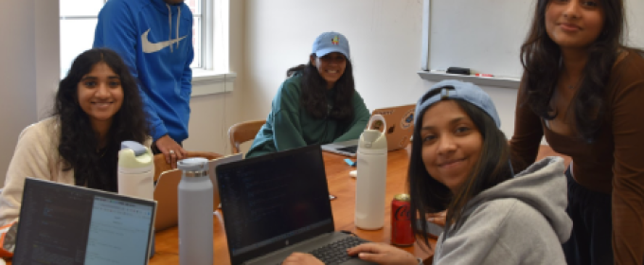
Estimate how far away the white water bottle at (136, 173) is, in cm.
123.8
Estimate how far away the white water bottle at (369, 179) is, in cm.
162.5
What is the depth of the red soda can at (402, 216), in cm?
152.4
